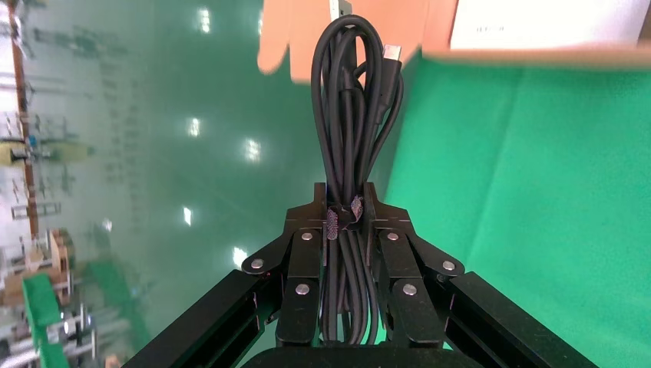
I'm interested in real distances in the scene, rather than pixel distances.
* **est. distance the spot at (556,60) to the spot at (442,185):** 0.150 m
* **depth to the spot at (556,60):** 0.282 m
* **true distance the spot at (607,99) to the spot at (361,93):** 0.242 m
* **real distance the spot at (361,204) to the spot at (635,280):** 0.270 m
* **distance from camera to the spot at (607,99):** 0.265 m
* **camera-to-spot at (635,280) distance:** 0.270 m
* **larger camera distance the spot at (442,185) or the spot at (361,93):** the spot at (442,185)
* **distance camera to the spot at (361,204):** 0.158 m
